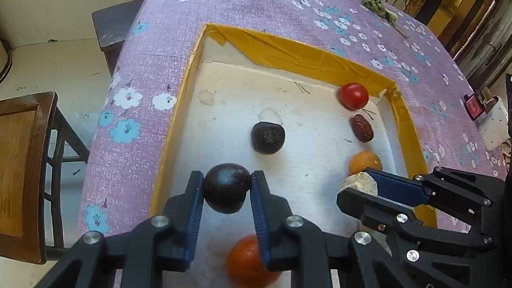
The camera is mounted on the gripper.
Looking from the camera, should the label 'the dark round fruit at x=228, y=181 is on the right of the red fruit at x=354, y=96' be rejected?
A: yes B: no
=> A: yes
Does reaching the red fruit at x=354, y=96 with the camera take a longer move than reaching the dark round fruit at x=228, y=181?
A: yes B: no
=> A: yes
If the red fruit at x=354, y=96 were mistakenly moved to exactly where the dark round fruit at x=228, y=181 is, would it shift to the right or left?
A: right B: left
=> B: left
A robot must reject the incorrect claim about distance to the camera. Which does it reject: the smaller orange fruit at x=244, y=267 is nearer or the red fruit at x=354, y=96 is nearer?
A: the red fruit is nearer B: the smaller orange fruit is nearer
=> A: the red fruit is nearer
